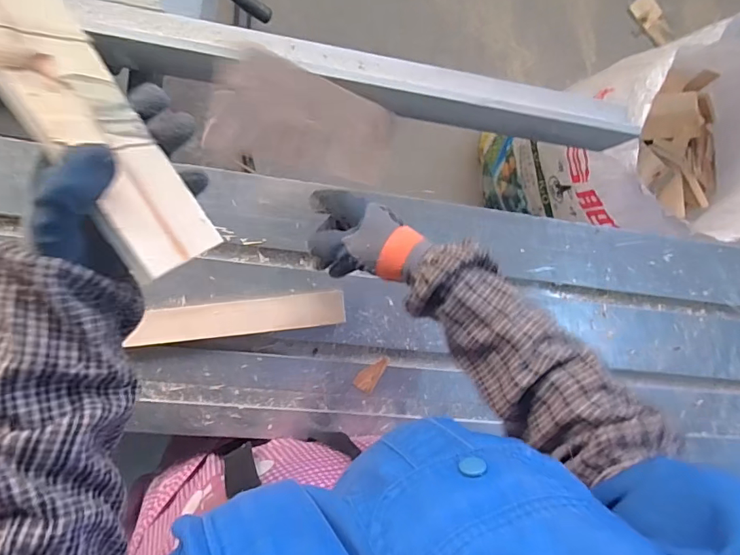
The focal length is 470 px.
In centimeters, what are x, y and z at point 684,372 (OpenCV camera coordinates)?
(44.2, 13.3, 66.8)

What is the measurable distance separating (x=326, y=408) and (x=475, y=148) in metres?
1.052

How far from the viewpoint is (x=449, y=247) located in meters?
0.424

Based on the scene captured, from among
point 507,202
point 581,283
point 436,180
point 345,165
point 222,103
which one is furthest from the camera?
point 436,180

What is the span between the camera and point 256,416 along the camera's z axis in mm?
564

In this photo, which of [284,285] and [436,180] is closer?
[284,285]

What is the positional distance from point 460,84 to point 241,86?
26.0cm

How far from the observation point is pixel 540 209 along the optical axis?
1020 mm

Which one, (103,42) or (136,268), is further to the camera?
(103,42)

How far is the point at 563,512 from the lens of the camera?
224 mm

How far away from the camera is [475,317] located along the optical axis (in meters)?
0.408

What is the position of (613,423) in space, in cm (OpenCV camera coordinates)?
(18.3, 10.9, 35.6)

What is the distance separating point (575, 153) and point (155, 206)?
74.1 cm

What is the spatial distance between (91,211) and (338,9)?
4.047 ft

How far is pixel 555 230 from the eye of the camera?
0.634 meters

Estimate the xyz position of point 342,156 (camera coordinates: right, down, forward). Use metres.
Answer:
(-0.030, -0.132, 0.515)

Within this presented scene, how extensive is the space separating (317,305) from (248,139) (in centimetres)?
21.2

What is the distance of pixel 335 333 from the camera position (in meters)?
0.582

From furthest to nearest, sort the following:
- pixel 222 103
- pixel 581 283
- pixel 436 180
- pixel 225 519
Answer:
pixel 436 180 > pixel 581 283 > pixel 222 103 > pixel 225 519

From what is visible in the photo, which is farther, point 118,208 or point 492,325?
point 492,325

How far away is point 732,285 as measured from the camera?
68.3cm

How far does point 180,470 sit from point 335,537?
16.47 inches

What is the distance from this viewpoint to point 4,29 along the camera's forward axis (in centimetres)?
27.7
